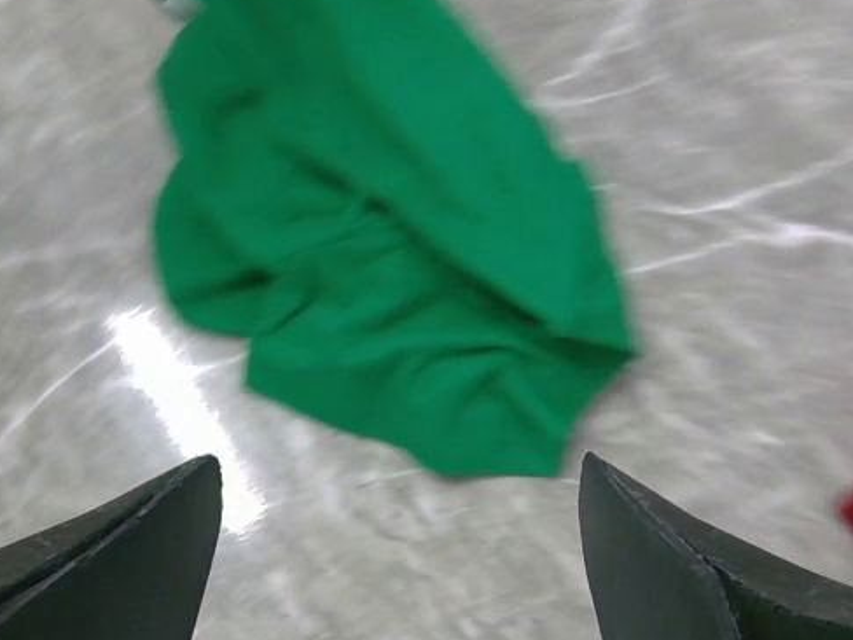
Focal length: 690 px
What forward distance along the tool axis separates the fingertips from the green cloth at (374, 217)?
161 mm

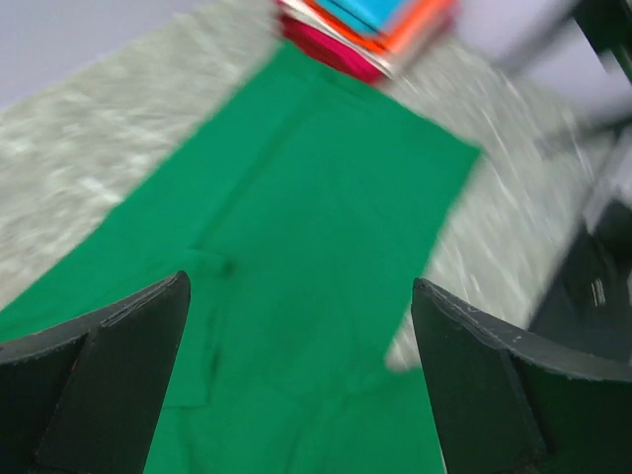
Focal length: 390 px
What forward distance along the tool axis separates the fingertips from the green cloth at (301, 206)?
268 mm

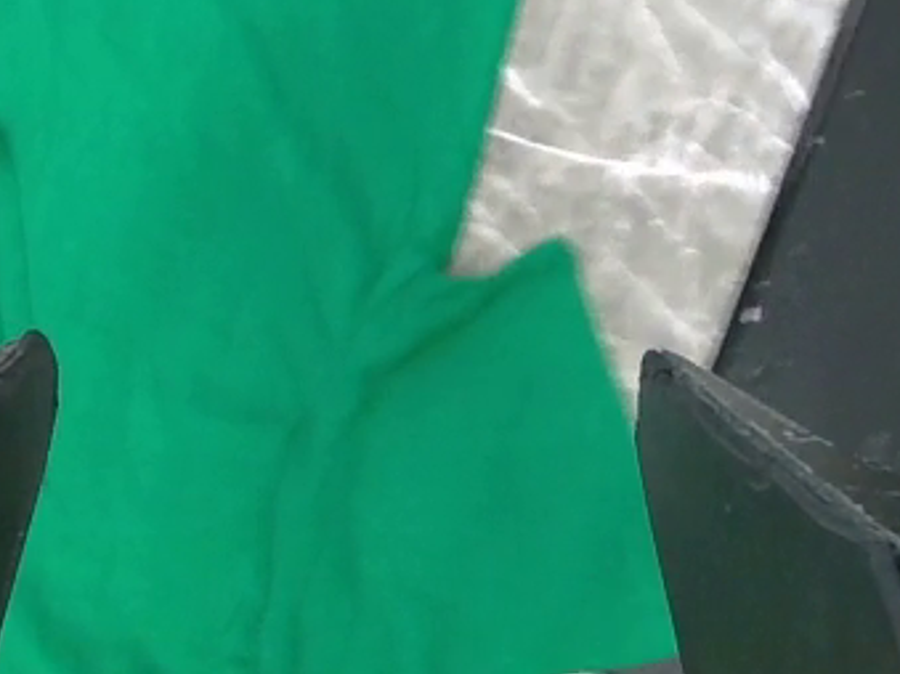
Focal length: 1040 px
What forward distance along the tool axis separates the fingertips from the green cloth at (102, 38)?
279 mm

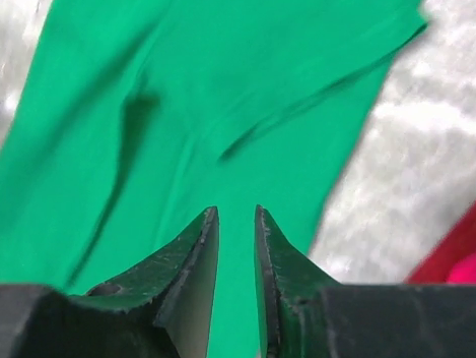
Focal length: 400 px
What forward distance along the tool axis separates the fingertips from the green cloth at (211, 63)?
149 mm

